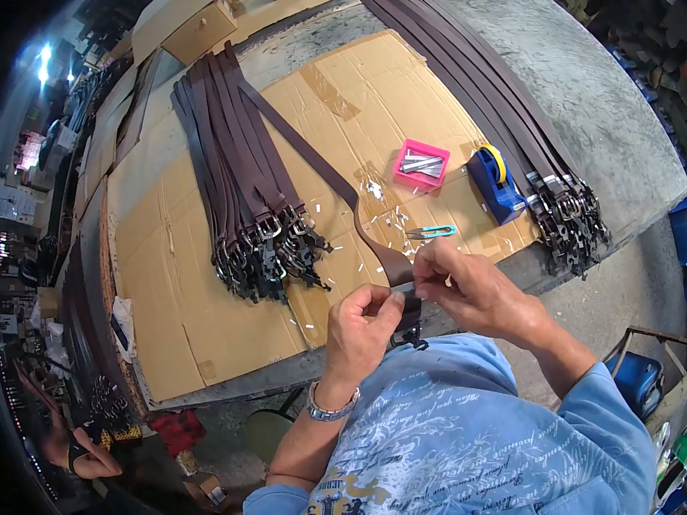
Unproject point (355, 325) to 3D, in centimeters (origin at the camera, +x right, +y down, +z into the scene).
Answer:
(1.2, 7.0, 26.8)

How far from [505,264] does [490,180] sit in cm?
18.2

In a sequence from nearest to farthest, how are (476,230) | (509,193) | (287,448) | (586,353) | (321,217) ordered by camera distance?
(586,353)
(287,448)
(509,193)
(476,230)
(321,217)

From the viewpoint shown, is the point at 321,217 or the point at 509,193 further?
the point at 321,217

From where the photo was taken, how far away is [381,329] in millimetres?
264

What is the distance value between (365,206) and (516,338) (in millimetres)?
428

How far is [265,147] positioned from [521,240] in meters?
0.669

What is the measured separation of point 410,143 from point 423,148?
0.034 m

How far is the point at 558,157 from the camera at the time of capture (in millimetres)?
445

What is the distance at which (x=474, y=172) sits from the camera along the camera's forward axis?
1.638 ft

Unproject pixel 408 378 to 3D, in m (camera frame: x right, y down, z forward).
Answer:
(0.086, 0.166, 0.327)

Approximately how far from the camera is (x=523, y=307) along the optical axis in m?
0.208

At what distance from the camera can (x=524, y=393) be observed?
103.1 centimetres

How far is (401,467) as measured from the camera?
186mm

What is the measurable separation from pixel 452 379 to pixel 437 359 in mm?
61

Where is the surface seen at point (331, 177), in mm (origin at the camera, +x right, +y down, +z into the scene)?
(-30, -186, 597)

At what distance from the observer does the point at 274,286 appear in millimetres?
605

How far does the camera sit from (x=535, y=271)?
0.463m

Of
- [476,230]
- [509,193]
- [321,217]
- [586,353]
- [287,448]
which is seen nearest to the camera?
[586,353]

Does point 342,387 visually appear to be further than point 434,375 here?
No

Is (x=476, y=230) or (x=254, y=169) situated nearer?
(x=476, y=230)

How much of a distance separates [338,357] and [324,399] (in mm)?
56

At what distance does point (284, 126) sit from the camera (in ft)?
2.148
